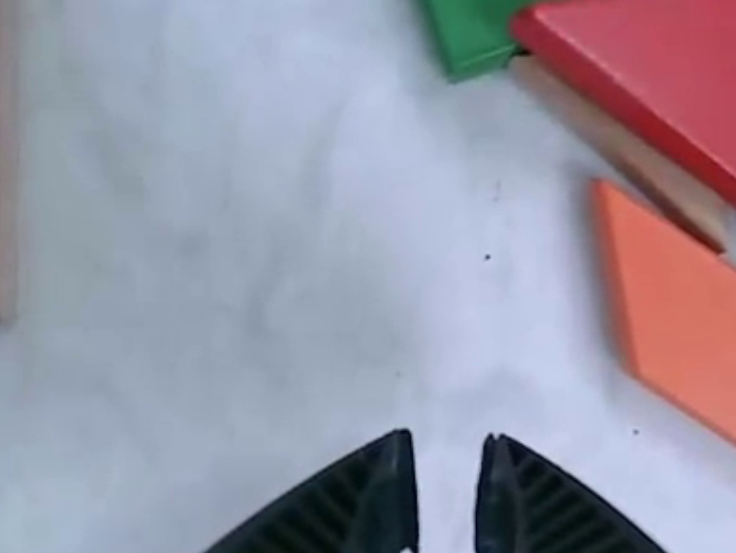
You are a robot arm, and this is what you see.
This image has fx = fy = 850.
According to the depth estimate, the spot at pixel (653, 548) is 9.7 cm from the camera.
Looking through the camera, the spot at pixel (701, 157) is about 13.2 cm away.
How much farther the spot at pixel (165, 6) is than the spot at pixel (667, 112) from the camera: 2.2 cm.
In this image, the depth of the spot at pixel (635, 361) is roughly 13.8 cm.
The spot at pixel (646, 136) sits 13.5 cm from the camera.
